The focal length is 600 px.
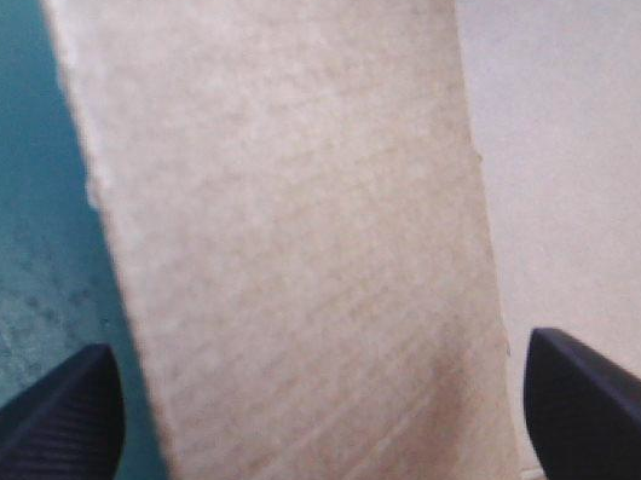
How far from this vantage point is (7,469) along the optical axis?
0.262 ft

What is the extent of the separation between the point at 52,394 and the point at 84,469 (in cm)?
1.7

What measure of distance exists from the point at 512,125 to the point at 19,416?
0.16 meters

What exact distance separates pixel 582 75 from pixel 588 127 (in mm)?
17

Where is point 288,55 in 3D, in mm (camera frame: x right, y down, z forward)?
(-5, -31, 98)

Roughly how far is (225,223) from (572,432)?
0.07 meters

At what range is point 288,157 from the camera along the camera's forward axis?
97mm

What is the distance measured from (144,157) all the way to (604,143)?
171 millimetres

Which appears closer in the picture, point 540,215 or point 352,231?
point 352,231

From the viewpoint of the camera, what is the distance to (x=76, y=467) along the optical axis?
3.95 inches

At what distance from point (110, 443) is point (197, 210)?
5.7 cm

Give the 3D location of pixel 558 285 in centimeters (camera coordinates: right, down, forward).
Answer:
(8.1, 1.6, 20.7)

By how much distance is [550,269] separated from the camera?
0.21m

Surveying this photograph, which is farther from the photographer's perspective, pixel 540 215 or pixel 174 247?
pixel 540 215

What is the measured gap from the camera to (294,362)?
0.10m

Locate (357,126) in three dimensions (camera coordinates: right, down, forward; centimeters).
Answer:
(0.7, -2.2, 11.4)

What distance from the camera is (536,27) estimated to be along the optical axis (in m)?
0.19

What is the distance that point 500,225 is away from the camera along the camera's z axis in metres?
0.20

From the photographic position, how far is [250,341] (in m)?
0.09

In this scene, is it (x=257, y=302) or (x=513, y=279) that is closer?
(x=257, y=302)

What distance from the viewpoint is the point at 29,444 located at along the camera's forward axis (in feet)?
0.28

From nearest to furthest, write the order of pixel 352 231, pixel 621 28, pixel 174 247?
pixel 174 247 < pixel 352 231 < pixel 621 28

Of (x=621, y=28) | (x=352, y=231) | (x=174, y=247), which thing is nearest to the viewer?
(x=174, y=247)
